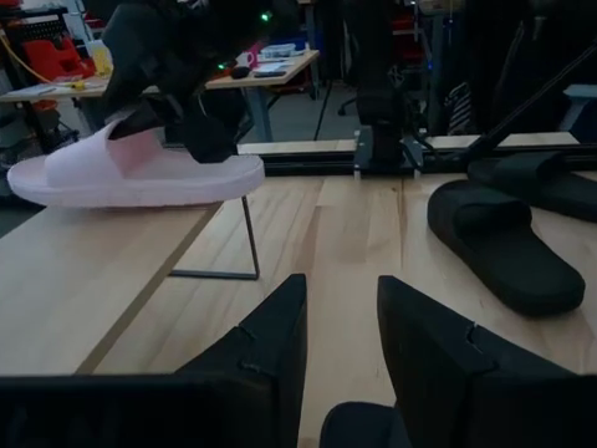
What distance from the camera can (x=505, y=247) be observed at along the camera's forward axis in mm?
474

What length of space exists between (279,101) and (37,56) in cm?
230.8

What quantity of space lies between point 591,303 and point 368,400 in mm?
268

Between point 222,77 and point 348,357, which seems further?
point 222,77

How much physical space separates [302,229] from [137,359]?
11.49 inches

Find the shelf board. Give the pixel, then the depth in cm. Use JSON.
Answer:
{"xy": [55, 286], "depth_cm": 30.2}

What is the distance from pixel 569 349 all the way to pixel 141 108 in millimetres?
462

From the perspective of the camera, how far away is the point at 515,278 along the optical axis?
42.6 cm

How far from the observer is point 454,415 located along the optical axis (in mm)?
63

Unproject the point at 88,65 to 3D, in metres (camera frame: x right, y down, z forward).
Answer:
(-1.318, -0.997, 2.546)

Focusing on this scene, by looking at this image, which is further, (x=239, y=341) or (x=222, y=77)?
(x=222, y=77)

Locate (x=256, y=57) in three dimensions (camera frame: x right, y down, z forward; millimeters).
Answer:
(-229, -913, 2221)

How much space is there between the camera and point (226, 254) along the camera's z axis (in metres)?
0.587

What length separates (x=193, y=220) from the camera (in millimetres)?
359

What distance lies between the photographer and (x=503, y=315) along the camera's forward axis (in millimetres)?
420

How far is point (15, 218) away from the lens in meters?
2.750

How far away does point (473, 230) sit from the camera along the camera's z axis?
0.501 metres

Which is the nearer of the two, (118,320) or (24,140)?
(118,320)

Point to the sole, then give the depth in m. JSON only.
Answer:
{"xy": [129, 193], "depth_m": 0.366}
